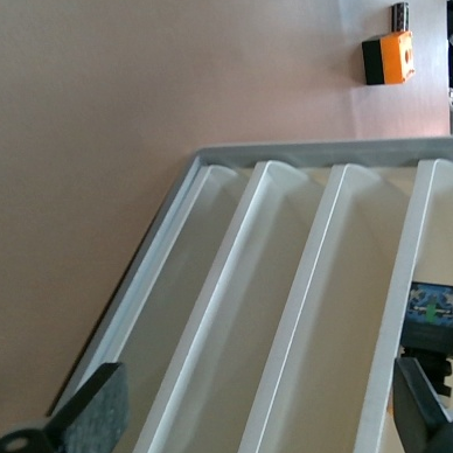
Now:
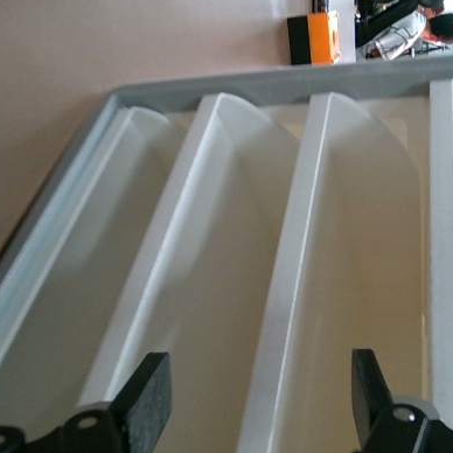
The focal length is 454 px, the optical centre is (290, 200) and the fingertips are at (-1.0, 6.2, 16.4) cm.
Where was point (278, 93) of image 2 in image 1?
[311, 160]
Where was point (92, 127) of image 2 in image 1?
[181, 186]
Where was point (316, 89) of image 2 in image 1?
[338, 160]
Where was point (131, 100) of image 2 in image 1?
[210, 159]
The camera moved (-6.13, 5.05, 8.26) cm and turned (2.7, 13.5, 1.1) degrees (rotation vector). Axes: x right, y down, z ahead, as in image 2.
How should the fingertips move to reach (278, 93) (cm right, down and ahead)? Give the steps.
Same point in image 1: (311, 160)
Lens distortion: small
Corrected for the turn = (311, 160) rotated by (-2.7, -13.5, -1.1) degrees = (202, 182)
Shift in y = 182 - 93 = 89 px
Pixels from centre = 182 - 200 = -18 px
Depth = (focal length · move down - pixels from centre · move ahead) / shift = (454 · 5.05 - (-18) · 8.26) / 89 = (2292.7 - (-148.68)) / 89 = 2441.38 / 89 = 27.4 cm
Right of the camera = (x - centre x) · depth / focal length = (278 - 290) · 27.4 / 454 = -0.7 cm
Down from the camera = (y - centre y) · depth / focal length = (93 - 200) · 27.4 / 454 = -6.5 cm
From the fingertips = (right, down, depth) - fingertips = (-0.7, -6.5, 27.4) - (-1.0, 6.2, 16.4) = (0.3, -12.7, 11.0) cm
Would closing now pinch that exact spot? no
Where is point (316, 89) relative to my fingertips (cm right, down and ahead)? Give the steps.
Same point in image 1: (338, 160)
Lens distortion: small
Corrected for the turn = (338, 160) rotated by (-2.7, -13.5, -1.1) degrees = (230, 182)
Shift in y = 182 - 89 = 93 px
Pixels from centre = 182 - 200 = -18 px
Depth = (focal length · move down - pixels from centre · move ahead) / shift = (454 · 5.05 - (-18) · 8.26) / 93 = (2292.7 - (-148.68)) / 93 = 2441.38 / 93 = 26.3 cm
Right of the camera = (x - centre x) · depth / focal length = (316 - 290) · 26.3 / 454 = 1.5 cm
Down from the camera = (y - centre y) · depth / focal length = (89 - 200) · 26.3 / 454 = -6.4 cm
From the fingertips = (right, down, depth) - fingertips = (1.5, -6.4, 26.3) - (-1.0, 6.2, 16.4) = (2.5, -12.6, 9.9) cm
Would closing now pinch that exact spot? no
